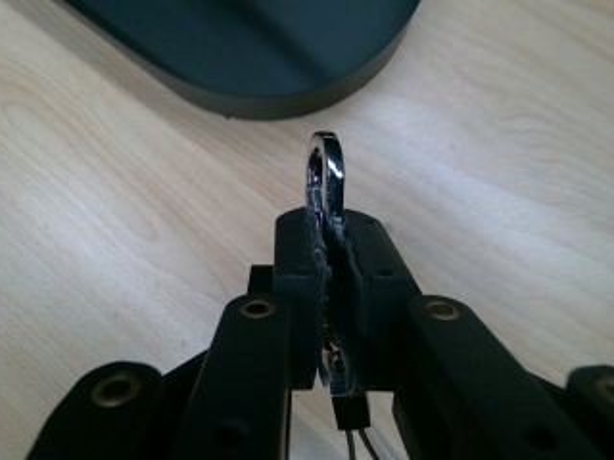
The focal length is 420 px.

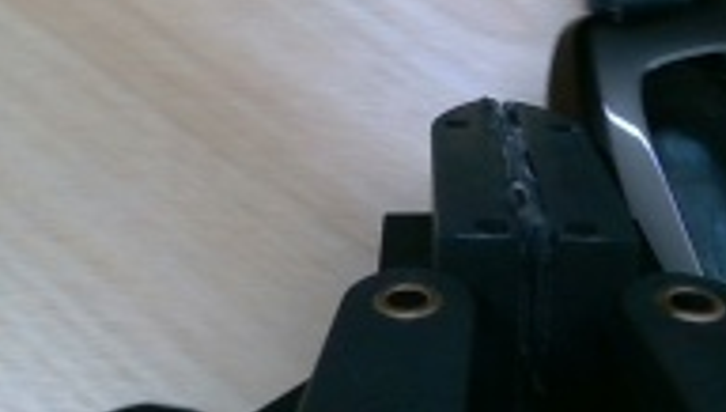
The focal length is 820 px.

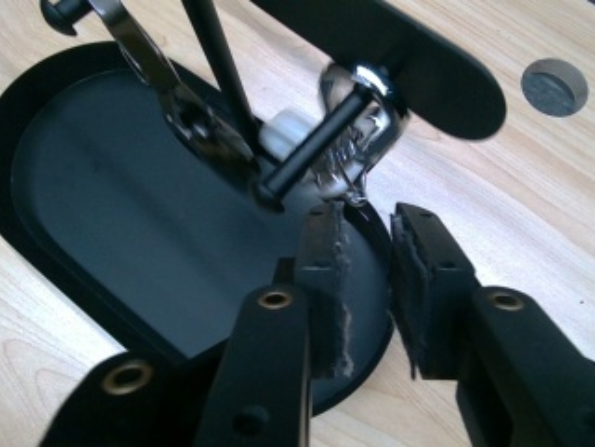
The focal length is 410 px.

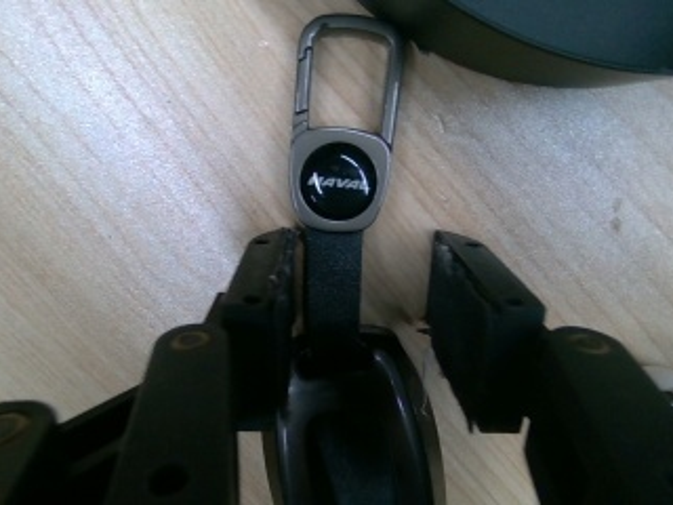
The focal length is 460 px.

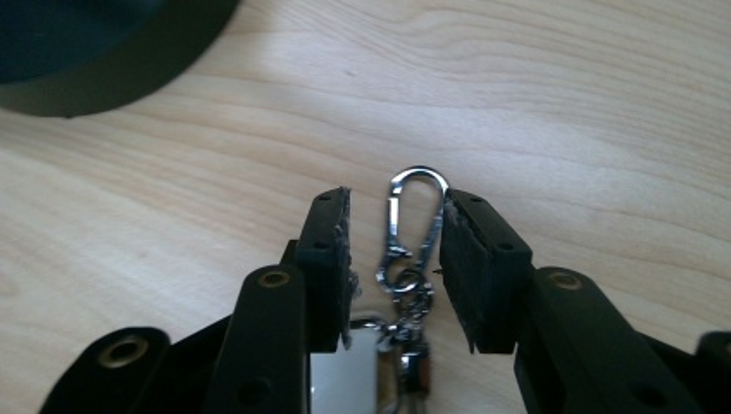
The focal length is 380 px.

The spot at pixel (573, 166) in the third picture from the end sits 268 millimetres from the camera.
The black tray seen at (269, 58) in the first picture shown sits 202 millimetres from the camera.
